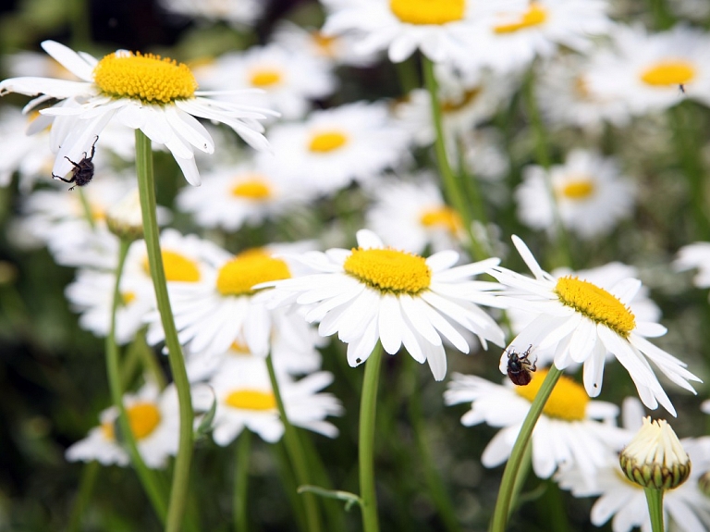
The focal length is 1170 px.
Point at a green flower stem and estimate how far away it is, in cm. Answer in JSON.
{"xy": [117, 400], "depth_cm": 30.8}
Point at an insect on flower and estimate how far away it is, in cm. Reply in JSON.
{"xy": [80, 169], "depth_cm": 27.0}
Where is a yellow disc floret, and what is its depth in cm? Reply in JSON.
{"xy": [144, 78], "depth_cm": 26.8}
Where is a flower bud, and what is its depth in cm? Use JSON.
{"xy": [655, 457], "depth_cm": 25.2}
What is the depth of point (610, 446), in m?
0.312
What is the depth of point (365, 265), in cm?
27.7
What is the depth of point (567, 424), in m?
0.314
